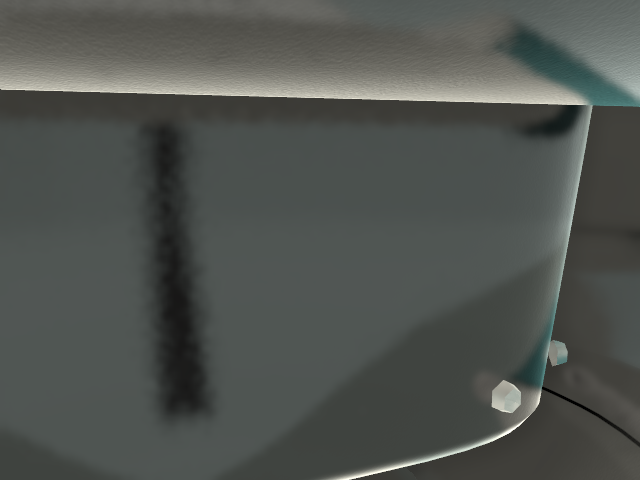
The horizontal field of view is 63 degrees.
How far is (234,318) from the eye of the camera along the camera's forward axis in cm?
9.2

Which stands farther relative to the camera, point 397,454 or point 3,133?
point 397,454

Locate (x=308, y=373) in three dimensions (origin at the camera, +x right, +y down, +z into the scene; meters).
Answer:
(-0.002, 0.025, 0.098)

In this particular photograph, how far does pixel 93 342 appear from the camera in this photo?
0.085 meters

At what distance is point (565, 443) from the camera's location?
0.429ft

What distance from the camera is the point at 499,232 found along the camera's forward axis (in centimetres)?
10.9

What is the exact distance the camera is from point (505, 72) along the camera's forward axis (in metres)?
0.063

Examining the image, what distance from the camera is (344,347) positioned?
100 millimetres

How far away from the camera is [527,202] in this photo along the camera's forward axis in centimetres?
11.1

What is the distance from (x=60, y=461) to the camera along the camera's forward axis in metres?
0.086

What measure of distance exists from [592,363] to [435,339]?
0.060 metres

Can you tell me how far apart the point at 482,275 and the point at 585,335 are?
5.8cm

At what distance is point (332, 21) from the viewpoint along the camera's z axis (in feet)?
0.159

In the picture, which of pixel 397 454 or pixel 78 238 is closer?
pixel 78 238

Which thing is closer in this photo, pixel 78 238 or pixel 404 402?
pixel 78 238

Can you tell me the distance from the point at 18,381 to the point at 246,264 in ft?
0.133

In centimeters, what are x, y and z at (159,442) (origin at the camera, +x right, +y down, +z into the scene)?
(-2.8, 3.6, 9.1)

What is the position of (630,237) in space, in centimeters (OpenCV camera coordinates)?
(9.9, -0.1, 16.5)

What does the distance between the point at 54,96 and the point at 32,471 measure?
6.1 centimetres

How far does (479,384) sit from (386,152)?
0.055m

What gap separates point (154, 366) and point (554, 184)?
0.091 metres
